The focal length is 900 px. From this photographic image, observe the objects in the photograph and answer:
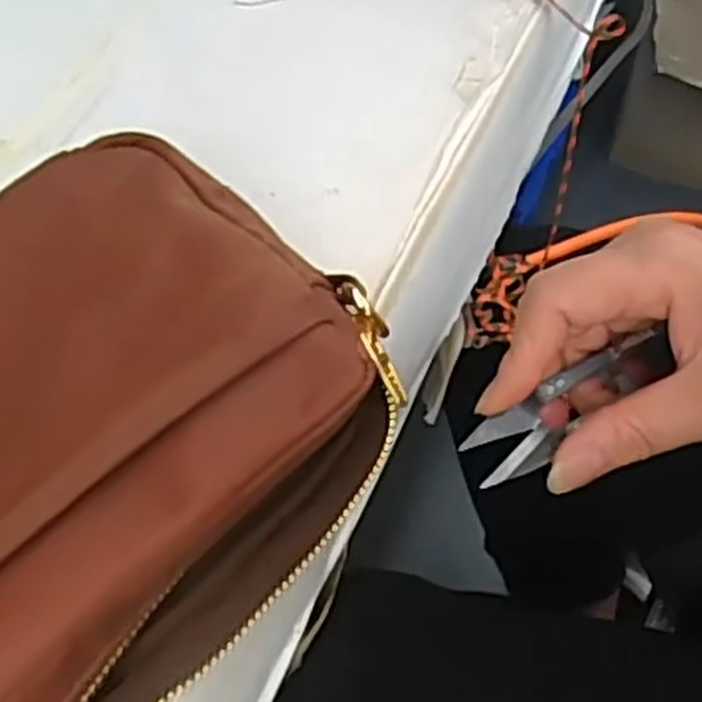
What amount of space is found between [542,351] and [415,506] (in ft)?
2.225

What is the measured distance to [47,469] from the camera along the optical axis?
219mm

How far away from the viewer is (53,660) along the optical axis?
0.706ft

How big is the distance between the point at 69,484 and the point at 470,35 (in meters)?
0.241

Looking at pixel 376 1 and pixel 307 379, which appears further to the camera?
pixel 376 1

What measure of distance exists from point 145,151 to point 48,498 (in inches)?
4.27

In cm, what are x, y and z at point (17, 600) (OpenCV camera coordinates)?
(-7.0, 5.3, 21.3)

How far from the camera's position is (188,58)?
1.240ft

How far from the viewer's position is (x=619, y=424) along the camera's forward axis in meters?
0.279

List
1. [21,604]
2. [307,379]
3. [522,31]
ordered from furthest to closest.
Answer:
[522,31] → [307,379] → [21,604]

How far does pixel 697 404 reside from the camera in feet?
0.884

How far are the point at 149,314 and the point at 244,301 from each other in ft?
0.078

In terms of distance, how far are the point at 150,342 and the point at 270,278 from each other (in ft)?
0.121

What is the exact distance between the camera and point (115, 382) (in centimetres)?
22.6

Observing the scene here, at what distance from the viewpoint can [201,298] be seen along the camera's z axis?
239 mm

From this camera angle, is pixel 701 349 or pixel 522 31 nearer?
pixel 701 349

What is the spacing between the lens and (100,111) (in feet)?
1.190

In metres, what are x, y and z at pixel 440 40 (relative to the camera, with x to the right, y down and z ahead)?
(0.037, -0.129, 0.362)

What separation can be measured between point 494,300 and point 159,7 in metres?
0.228

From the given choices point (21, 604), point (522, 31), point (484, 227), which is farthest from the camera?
point (484, 227)

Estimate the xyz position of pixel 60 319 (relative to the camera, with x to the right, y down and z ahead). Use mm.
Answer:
(-70, -8, 234)

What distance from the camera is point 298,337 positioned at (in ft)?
0.789

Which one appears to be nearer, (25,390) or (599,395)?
(25,390)
